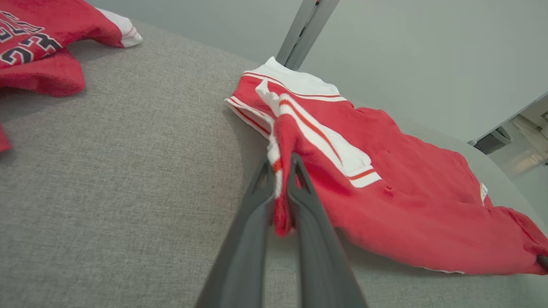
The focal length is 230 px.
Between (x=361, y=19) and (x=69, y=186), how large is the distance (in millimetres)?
646

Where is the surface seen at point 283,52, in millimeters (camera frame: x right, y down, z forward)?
(25, -272, 598)

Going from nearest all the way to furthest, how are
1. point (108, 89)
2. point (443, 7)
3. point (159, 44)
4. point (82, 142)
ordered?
point (82, 142), point (108, 89), point (159, 44), point (443, 7)

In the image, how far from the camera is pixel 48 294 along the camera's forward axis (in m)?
0.103

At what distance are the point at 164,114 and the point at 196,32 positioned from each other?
0.433 meters

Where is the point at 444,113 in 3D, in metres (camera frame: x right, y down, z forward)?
(0.648, -0.155, 0.844)

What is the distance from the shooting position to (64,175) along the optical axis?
13.3 centimetres

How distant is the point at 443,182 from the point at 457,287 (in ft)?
0.473

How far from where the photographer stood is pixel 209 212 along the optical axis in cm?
15.7

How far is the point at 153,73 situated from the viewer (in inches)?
8.43

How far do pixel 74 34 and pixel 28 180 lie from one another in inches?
4.72

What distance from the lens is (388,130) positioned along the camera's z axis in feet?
1.046

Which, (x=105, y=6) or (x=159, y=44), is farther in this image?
(x=105, y=6)

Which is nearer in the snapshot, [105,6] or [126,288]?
[126,288]

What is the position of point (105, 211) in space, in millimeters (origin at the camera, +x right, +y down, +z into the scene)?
(-99, 34, 132)

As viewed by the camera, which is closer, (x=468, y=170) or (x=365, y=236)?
(x=365, y=236)

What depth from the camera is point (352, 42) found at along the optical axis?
596 millimetres

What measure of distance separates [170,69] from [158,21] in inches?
14.98

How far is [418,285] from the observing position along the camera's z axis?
0.194 meters

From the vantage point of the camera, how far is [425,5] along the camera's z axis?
538 mm

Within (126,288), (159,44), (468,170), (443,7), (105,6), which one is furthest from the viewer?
(443,7)

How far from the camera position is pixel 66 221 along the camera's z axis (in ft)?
0.398

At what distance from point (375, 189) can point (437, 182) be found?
5.65 inches
